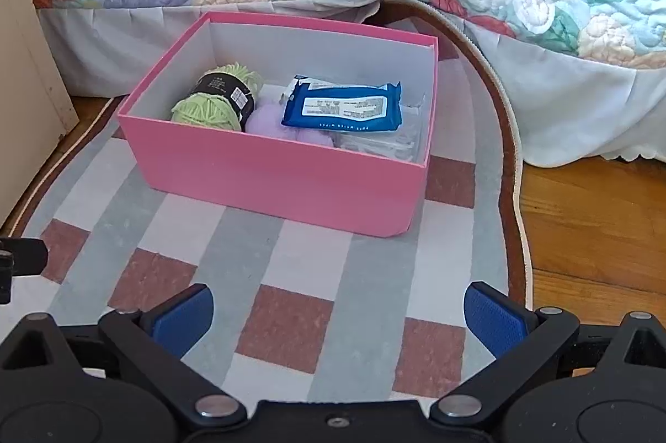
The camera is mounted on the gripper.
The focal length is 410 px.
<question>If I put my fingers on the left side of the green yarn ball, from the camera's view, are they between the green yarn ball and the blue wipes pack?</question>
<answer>No</answer>
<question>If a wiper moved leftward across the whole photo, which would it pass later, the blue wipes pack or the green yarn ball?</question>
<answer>The green yarn ball</answer>
